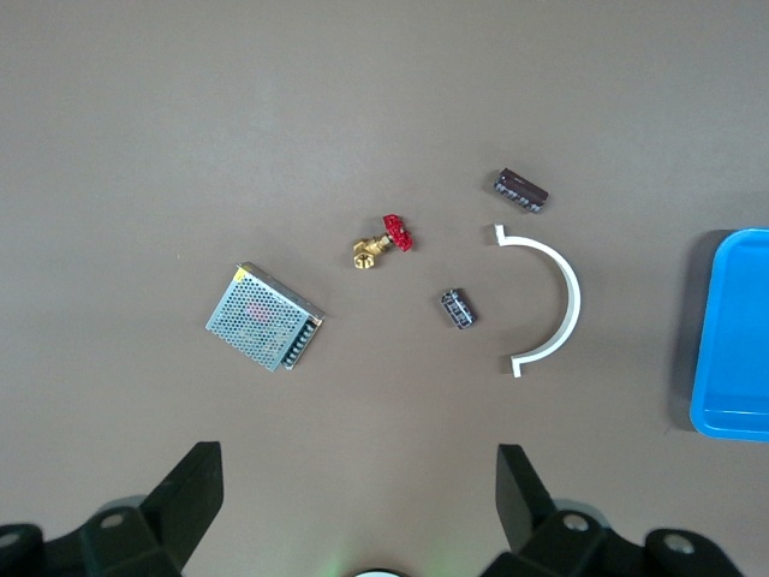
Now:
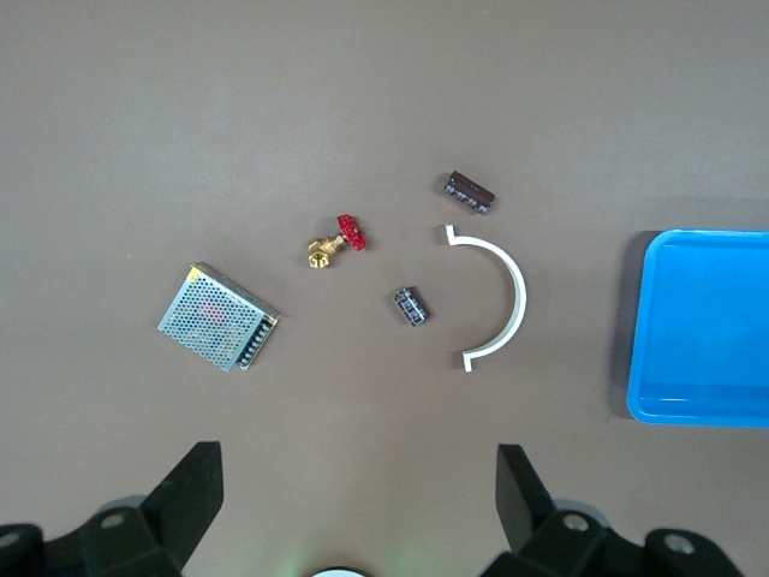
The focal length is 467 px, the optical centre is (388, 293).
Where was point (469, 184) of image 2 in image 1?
[520, 182]
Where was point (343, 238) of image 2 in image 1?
[388, 238]
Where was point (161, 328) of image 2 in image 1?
[209, 327]
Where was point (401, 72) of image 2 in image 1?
[451, 66]
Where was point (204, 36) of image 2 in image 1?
[251, 36]
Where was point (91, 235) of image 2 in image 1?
[143, 235]
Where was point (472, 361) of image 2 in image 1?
[522, 366]
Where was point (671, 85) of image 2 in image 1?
[750, 69]
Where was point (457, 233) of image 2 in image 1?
[507, 233]
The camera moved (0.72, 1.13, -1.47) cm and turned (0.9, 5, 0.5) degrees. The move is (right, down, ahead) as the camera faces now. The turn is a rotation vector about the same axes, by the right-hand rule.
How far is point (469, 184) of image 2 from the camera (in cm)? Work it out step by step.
Match in image 1: (520, 182)
Lens distortion: small
Without the rotation = (520, 182) rotated by (-0.9, -5, -0.5) degrees = (476, 191)
Parallax in x = 476 − 469 = 7 px, too small to triangulate
Depth by eye ≈ 58.1 cm
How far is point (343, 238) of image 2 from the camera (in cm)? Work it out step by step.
Match in image 1: (388, 238)
Lens distortion: small
Without the rotation = (388, 238) rotated by (-0.9, -5, -0.5) degrees = (347, 245)
Parallax in y = 245 − 238 = 7 px, too small to triangulate
Depth by eye ≈ 59.8 cm
